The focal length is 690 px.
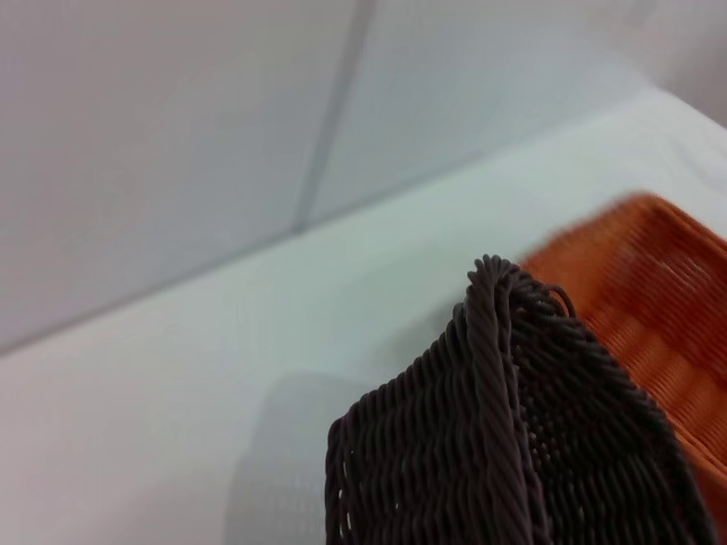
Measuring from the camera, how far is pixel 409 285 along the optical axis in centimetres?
52.6

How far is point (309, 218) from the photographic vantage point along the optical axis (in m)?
0.530

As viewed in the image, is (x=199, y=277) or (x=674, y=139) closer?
(x=199, y=277)

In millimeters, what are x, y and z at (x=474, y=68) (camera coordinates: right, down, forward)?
(88, -154, 518)

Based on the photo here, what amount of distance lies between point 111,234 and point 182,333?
0.279 ft

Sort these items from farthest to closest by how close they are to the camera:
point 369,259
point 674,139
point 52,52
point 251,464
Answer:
point 674,139, point 369,259, point 251,464, point 52,52

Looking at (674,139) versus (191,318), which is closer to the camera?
(191,318)

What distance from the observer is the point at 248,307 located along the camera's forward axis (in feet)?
1.560

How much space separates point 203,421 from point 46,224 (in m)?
0.143

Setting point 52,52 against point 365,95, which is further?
point 365,95

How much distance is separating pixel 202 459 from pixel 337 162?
0.734 ft

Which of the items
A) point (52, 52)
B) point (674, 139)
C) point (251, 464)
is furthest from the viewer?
point (674, 139)

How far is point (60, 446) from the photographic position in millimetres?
383

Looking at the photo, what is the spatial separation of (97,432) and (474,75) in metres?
0.361

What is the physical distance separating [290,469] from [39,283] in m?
0.176

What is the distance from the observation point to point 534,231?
0.607 metres

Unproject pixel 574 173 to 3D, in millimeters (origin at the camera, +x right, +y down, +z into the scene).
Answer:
(214, -101, 682)

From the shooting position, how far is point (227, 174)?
42.2cm

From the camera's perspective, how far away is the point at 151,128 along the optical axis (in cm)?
35.3

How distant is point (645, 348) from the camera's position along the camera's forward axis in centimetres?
55.2

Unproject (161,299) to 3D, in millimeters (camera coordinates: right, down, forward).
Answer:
(-130, 16, 465)

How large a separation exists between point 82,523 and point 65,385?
0.085 meters

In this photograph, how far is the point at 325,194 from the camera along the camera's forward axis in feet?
1.704
